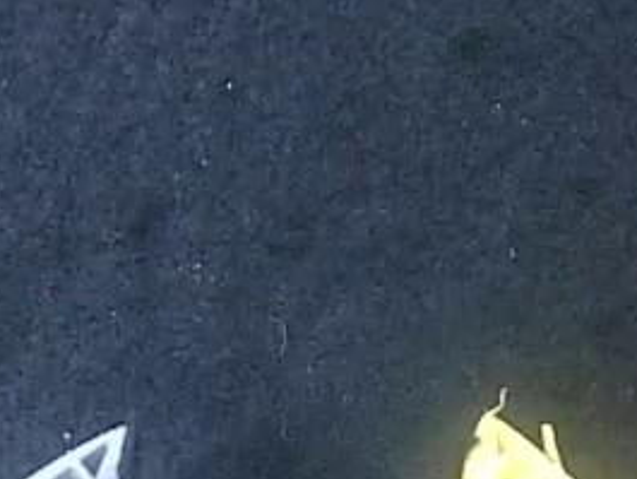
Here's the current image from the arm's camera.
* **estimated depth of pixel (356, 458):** 16.3 cm
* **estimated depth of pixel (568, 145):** 18.6 cm
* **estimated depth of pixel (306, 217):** 17.4 cm
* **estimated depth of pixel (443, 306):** 17.3 cm
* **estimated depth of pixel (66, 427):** 15.7 cm
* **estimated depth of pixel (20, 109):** 17.0 cm
